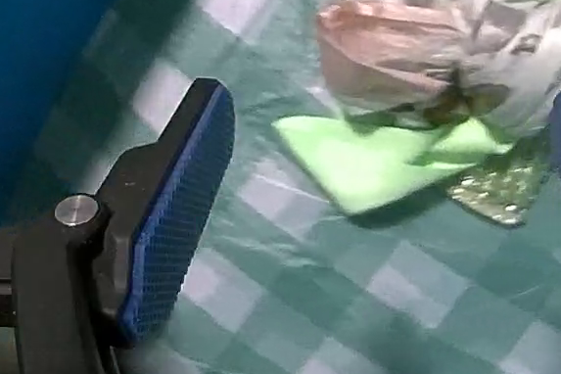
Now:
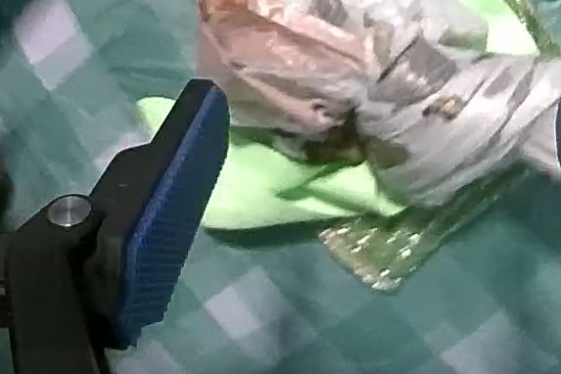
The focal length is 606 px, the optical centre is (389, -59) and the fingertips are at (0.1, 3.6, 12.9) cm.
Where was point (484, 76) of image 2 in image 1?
[548, 15]
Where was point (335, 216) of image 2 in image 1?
[459, 170]
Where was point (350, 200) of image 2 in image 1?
[468, 151]
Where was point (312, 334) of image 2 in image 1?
[465, 283]
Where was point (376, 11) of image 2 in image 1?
out of view
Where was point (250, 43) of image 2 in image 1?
[363, 41]
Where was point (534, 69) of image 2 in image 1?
out of view
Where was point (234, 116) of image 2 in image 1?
[363, 105]
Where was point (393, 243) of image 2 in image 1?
[511, 180]
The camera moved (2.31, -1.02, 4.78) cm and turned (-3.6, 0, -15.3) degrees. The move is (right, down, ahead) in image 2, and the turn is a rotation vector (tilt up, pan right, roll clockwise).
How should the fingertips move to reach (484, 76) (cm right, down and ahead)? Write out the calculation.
Same point in image 1: (548, 15)
Lens distortion: small
With the camera's turn undone = (548, 15) rotated by (3.6, 0, 15.3) degrees = (527, 16)
Shift in y = 16 - 76 = -60 px
Pixels from centre = 16 - (-59) = 75 px
Depth = (focal length · move down - pixels from centre · move ahead) / shift = (606 · (-1.02) - 75 · 4.78) / (-60) = (-618.12 - 358.5) / (-60) = -976.62 / (-60) = 16.3 cm
Right of the camera = (x - centre x) · depth / focal length = (484 - 389) · 16.3 / 606 = 2.6 cm
Down from the camera = (y - centre y) · depth / focal length = (76 - (-59)) · 16.3 / 606 = 3.6 cm
From the fingertips = (right, down, depth) - fingertips = (2.6, 3.6, 16.3) - (0.1, 3.6, 12.9) = (2.5, 0.0, 3.4) cm
Is that point where the fingertips would close? no
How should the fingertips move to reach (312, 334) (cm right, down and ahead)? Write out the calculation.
Same point in image 1: (465, 283)
Lens distortion: too large to triangulate
Depth ≈ 18.9 cm
Right of the camera ≈ -2.9 cm
Down from the camera ≈ 14.6 cm
From the fingertips = (right, down, depth) - fingertips = (-2.9, 14.6, 18.9) - (0.1, 3.6, 12.9) = (-3.0, 11.0, 6.0) cm
Is that point where the fingertips would close? no
